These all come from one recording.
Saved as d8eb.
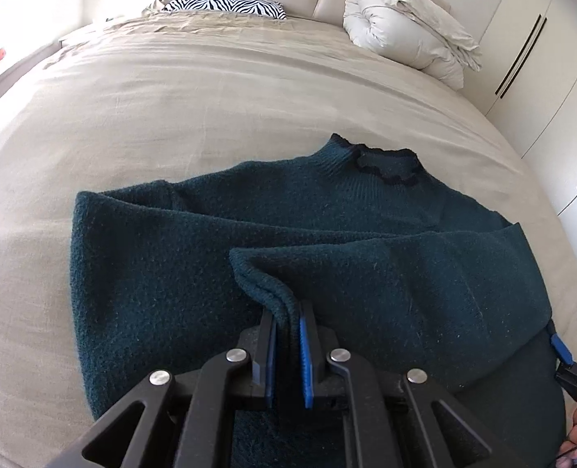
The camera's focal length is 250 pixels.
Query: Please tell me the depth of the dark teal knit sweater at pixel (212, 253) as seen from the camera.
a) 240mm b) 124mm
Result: b
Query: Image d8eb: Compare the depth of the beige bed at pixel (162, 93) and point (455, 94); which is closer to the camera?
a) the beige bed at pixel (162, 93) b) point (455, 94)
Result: a
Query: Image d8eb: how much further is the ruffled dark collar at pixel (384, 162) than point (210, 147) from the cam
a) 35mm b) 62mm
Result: a
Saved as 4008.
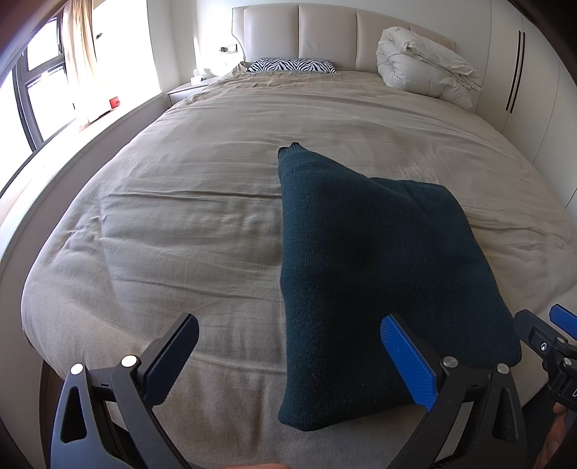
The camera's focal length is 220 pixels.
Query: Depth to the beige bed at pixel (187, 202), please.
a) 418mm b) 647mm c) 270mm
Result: c
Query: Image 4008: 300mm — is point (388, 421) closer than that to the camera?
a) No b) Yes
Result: b
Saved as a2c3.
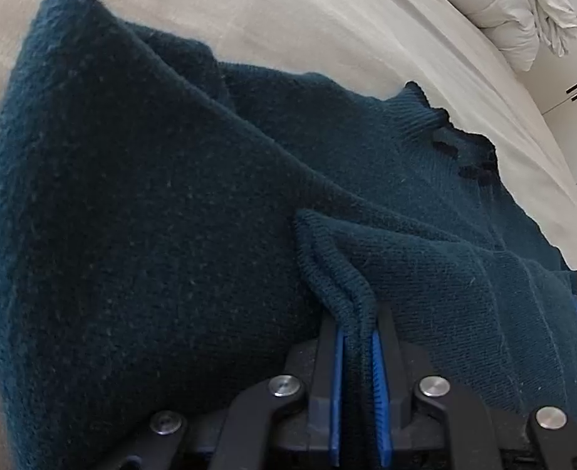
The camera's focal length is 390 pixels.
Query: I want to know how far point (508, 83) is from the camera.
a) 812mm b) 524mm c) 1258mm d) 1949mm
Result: a
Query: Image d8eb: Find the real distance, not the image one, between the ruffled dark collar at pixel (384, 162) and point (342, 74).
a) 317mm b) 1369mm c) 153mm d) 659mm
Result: a
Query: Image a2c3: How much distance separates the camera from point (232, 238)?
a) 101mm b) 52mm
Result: a
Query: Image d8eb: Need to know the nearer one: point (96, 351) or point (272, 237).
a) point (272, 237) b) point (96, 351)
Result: b
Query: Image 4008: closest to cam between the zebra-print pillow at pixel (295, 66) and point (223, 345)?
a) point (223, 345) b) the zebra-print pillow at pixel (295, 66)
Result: a
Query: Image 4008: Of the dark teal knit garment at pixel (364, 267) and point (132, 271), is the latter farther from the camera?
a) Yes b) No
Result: a
